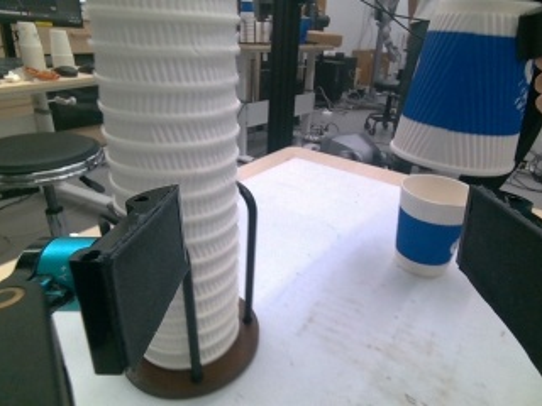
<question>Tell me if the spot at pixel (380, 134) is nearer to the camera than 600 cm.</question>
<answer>yep</answer>
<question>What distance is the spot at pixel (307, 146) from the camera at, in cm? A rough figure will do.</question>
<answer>Estimated at 258 cm.</answer>
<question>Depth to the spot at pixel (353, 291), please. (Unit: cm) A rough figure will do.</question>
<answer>Roughly 36 cm.</answer>
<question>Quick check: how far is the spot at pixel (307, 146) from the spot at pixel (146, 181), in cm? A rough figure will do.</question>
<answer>Estimated: 244 cm.</answer>
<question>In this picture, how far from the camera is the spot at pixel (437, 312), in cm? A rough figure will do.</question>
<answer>Close to 34 cm.</answer>
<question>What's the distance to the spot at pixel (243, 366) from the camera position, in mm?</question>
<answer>Estimated at 271 mm.</answer>
